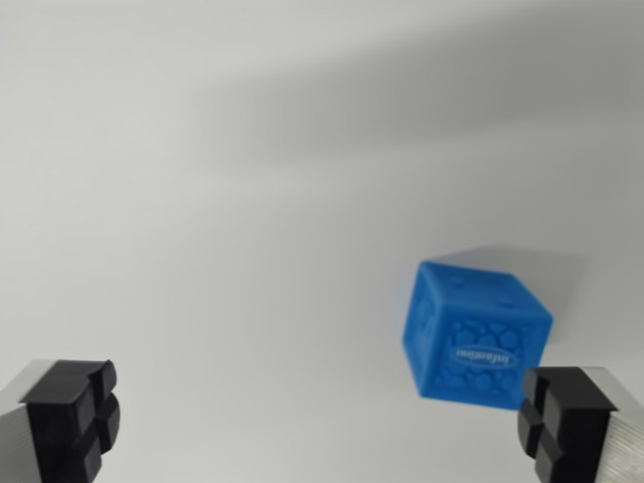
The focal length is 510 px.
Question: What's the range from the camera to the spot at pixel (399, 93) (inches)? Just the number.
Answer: 10.1

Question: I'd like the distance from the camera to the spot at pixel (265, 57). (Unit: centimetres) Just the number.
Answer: 25.0

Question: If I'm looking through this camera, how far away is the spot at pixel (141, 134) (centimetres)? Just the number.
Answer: 26.1

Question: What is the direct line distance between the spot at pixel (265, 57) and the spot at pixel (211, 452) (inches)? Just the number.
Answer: 9.6

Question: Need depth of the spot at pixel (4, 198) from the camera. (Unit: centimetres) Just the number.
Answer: 27.2

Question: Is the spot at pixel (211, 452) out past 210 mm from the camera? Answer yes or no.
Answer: yes

